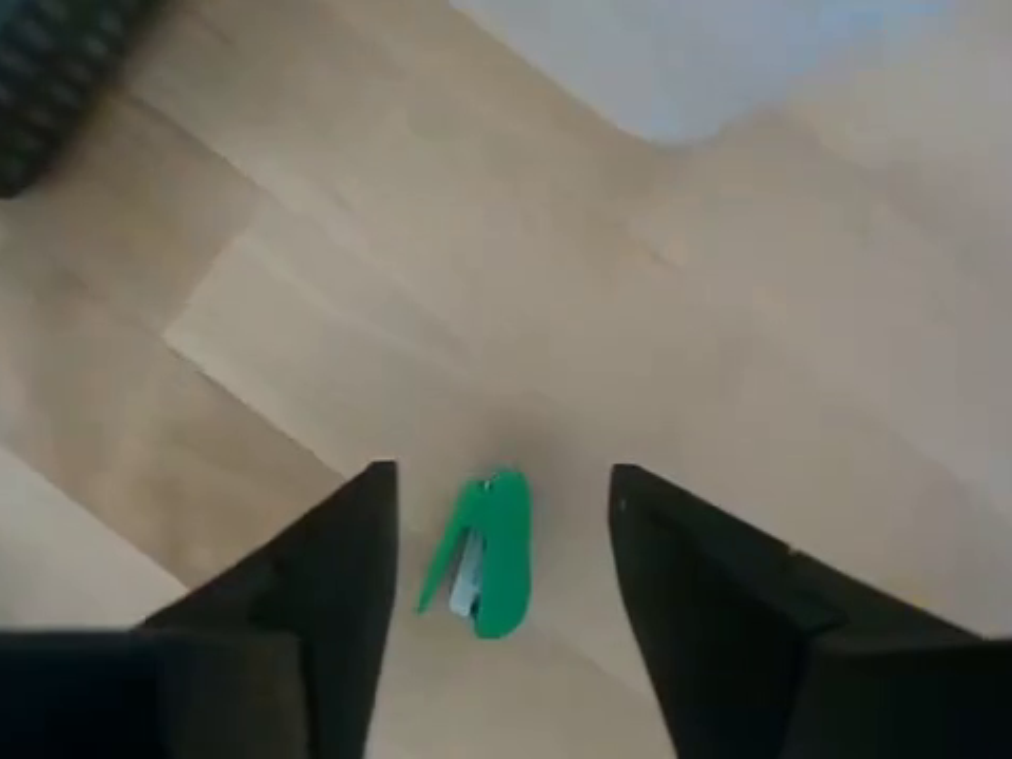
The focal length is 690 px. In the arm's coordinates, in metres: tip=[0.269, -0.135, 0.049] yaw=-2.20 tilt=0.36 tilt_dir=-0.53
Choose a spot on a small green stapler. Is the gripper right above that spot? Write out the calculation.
Small green stapler: at (481, 553)
Going straight down, the gripper lands at: (497, 449)
Gap right in the picture ≈ -0.005 m
Gap up in the picture ≈ -0.026 m
Picture right, in the arm's axes = (cos(yaw), sin(yaw)) = (cos(-2.20), sin(-2.20)) = (-0.589, -0.808)
Picture up, in the arm's axes = (-sin(yaw), cos(yaw)) = (0.808, -0.589)
Move = gap right · picture right + gap up · picture up = -0.005 · (-0.589, -0.808) + (-0.026) · (0.808, -0.589) = (-0.018, 0.019) m
Goal = tip + move = (0.269, -0.135) + (-0.018, 0.019) = (0.251, -0.116) m
Distance to move = √((-0.018)² + 0.019²) = 0.026 m
Lined up (within 0.02 m)? 0.026 ≥ 0.02, so no
